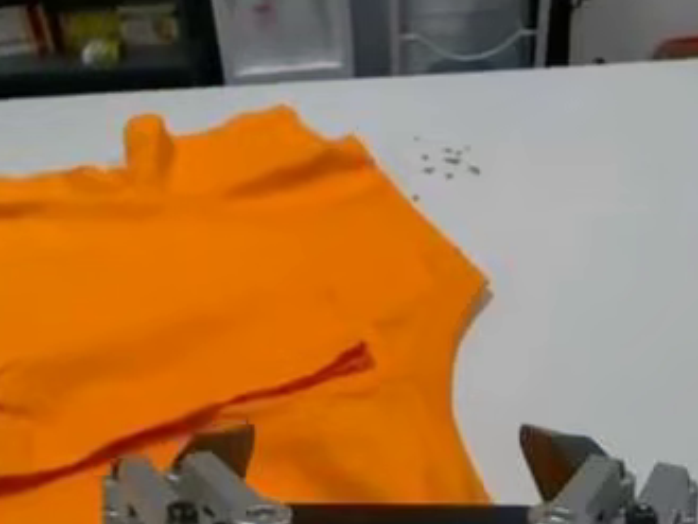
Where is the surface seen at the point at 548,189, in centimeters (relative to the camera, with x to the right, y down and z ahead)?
(12.0, -4.3, 42.3)

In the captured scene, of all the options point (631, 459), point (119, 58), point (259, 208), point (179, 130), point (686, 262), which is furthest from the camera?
point (119, 58)

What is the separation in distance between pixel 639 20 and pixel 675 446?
185.5cm

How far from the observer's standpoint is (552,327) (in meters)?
0.322

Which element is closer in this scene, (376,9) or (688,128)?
(688,128)

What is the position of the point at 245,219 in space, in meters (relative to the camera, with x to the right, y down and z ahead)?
(-0.061, -0.025, 0.418)

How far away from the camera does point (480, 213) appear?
15.97 inches

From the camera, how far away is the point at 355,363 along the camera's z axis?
309mm

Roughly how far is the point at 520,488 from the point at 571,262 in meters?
0.147

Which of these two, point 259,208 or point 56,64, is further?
point 56,64

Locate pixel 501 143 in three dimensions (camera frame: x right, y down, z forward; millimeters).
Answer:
(104, -80, 477)

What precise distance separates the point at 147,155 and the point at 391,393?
0.264 meters

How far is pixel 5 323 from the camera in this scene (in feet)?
1.153

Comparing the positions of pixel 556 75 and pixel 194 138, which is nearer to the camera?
pixel 194 138

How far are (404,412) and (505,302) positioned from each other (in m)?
0.087

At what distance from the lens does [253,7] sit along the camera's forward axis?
1.520 meters

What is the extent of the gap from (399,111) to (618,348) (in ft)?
0.924

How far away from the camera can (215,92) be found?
58.7 centimetres

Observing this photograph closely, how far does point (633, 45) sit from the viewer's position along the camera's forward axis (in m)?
1.886

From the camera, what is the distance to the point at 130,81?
1.687 metres

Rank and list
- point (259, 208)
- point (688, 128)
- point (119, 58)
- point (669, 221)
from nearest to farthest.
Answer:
1. point (669, 221)
2. point (259, 208)
3. point (688, 128)
4. point (119, 58)

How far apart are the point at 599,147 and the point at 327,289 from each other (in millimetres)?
223

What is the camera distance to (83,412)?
0.298m
